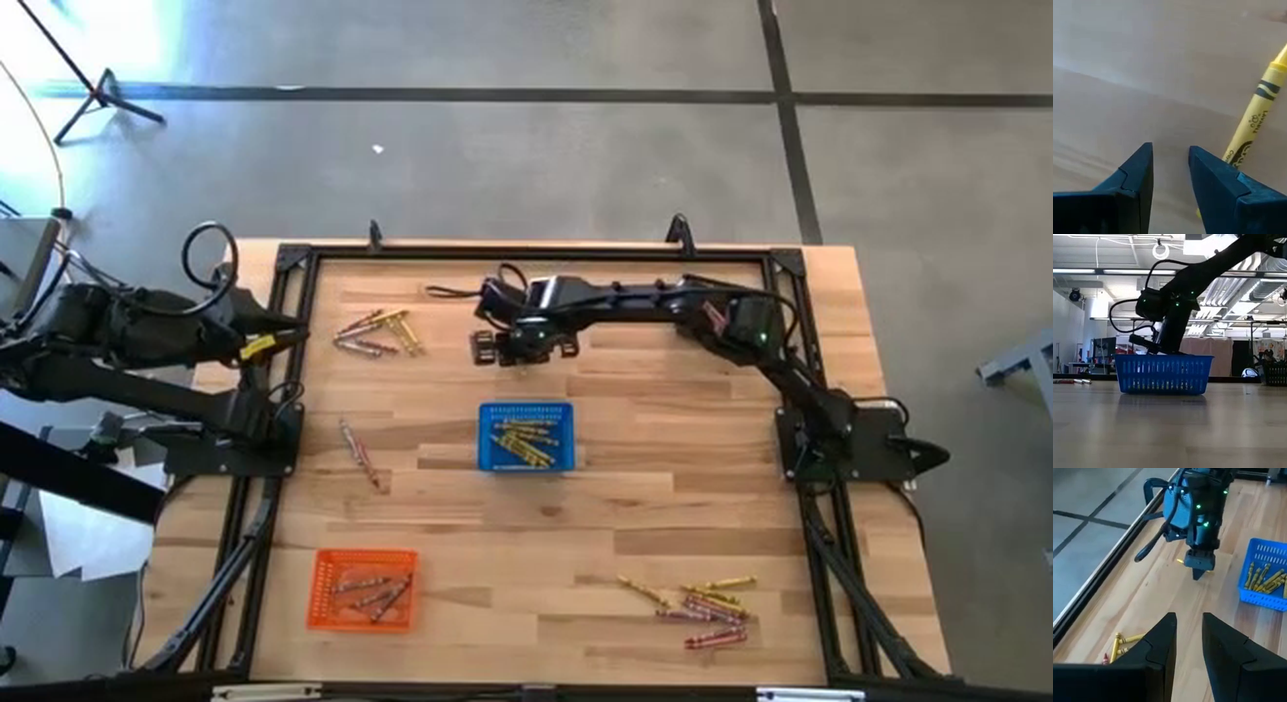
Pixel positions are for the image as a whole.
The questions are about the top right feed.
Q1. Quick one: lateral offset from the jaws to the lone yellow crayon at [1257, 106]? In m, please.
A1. 0.033 to the right

